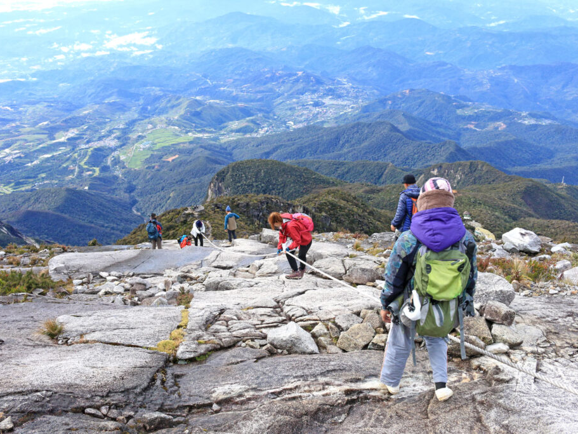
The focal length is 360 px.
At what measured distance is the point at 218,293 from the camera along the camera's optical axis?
32.3ft

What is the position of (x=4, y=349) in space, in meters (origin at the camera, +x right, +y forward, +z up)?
(-4.70, 5.90, -2.19)

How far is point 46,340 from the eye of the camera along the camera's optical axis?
6.60 m

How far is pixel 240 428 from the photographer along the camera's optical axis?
4.28 meters

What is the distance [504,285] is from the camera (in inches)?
325

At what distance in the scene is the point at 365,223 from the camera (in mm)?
59074

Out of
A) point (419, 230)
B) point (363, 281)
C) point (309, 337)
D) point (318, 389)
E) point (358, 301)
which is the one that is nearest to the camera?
point (419, 230)

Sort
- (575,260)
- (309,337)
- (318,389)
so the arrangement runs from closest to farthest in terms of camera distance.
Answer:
(318,389)
(309,337)
(575,260)

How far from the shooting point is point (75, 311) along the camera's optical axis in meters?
8.15

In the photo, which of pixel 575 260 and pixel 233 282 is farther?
pixel 575 260

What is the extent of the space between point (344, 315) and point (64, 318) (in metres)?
5.85

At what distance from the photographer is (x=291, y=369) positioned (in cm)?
565

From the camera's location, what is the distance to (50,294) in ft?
34.1

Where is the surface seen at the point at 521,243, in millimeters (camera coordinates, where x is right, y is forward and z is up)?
(11116, 16974, -1255)

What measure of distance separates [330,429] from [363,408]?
0.61 meters

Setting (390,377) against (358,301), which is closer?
(390,377)

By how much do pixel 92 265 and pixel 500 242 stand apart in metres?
20.5

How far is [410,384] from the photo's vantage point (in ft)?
17.1

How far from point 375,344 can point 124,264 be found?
1124 cm

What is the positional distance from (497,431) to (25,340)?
7.55 meters

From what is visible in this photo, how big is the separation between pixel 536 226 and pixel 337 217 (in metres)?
38.5

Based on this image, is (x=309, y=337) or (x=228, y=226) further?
(x=228, y=226)

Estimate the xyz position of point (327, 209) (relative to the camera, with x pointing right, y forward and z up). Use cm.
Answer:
(630, 5874, 122)
